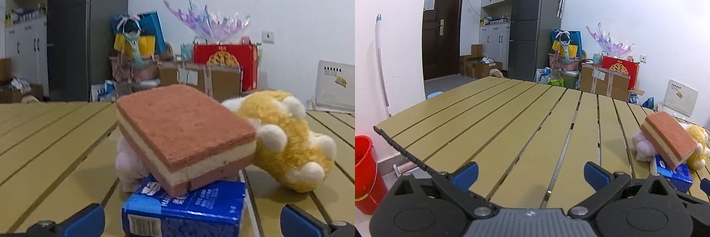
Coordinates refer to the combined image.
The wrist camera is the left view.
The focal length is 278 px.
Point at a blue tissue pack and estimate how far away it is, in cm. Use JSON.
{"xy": [184, 217], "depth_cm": 15.7}
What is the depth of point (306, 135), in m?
0.210
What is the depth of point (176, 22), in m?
2.060
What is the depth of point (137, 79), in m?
2.068
